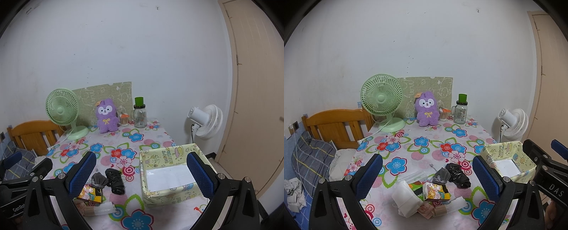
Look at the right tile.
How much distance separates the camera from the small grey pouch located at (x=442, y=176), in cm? 29.7 cm
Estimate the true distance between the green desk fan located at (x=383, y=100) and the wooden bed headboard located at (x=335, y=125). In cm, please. 61.2 cm
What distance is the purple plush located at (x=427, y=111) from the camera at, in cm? 64.1 cm
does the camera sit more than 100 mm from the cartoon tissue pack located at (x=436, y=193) Yes
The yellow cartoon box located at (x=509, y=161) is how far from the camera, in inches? 13.8 in
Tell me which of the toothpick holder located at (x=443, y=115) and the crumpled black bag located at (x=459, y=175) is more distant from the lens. The toothpick holder
